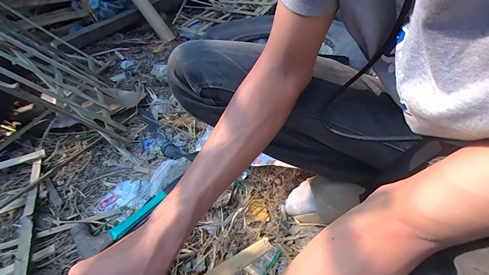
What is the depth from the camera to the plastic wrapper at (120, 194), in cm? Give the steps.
Edge pixels: (95, 213), (140, 180)
Physical size across the line of sight ≈ 12.2 cm
Apparent size = √((140 - 95)² + (213 - 180)²) = 56 px
Focal length ≈ 240 px
Distance from the camera = focal length × physical size / apparent size = 240 × 12.2 / 56 = 52.3 cm
